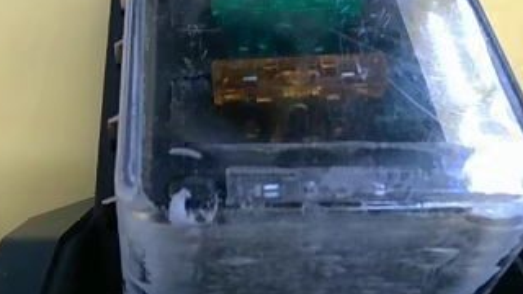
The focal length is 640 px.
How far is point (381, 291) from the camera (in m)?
0.07
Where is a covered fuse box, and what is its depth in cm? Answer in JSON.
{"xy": [335, 164], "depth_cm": 6.1}
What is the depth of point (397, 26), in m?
0.08
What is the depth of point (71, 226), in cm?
7.5
